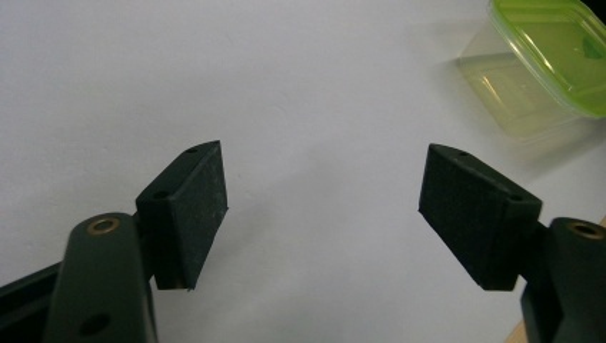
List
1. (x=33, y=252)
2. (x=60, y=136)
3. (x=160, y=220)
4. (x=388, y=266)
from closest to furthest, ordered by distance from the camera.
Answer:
(x=160, y=220) → (x=33, y=252) → (x=60, y=136) → (x=388, y=266)

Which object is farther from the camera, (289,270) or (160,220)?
(289,270)

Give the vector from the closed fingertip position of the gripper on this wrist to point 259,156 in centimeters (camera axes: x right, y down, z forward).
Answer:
(-2.7, -0.3, 4.8)

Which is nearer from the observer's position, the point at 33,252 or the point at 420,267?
the point at 33,252

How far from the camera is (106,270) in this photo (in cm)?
5.6

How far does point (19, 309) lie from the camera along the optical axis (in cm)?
6.0

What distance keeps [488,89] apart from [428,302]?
7.84 inches

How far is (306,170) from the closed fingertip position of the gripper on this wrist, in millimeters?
55

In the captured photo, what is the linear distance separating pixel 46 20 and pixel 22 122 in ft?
0.20

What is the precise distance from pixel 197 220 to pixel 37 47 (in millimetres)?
132

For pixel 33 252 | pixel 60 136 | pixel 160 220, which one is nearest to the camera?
pixel 160 220

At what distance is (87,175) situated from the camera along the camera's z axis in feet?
0.41

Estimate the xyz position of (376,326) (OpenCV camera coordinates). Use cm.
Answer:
(3.2, 6.8, 13.7)

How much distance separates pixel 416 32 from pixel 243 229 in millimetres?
230

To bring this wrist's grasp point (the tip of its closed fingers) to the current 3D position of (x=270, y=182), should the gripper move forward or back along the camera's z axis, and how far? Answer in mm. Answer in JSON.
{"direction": "forward", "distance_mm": 44}

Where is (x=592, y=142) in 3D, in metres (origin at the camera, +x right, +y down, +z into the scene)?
(0.271, -0.028, 0.288)

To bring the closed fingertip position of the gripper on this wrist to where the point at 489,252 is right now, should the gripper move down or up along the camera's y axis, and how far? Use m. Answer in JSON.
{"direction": "down", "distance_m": 0.025}

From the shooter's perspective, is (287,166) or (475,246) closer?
(475,246)

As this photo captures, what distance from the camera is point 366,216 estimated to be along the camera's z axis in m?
0.16

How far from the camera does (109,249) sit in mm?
61

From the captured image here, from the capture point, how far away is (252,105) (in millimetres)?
170

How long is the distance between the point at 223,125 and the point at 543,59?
225 mm

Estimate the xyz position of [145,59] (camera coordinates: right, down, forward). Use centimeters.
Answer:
(-8.1, -5.8, 15.9)

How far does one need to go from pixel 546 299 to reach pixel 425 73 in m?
0.21

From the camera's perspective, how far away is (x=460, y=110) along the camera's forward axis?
0.24 meters

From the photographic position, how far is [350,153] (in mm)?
178

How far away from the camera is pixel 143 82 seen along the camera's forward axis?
15.2cm
